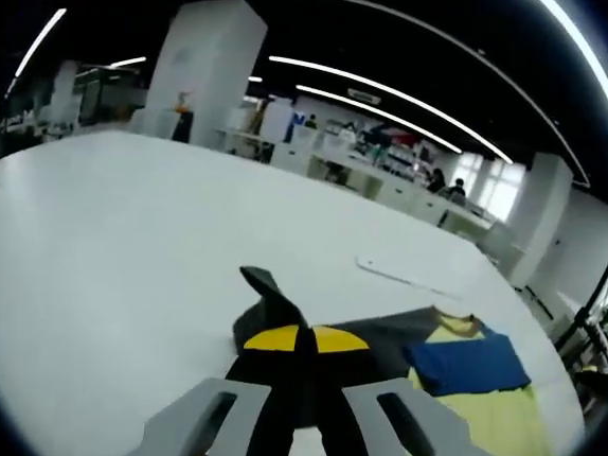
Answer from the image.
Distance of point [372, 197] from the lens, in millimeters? 2416 mm
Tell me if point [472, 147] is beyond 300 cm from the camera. Yes
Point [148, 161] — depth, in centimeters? 66.3 cm
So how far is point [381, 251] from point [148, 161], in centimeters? 83.2 cm
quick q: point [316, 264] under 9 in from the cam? No
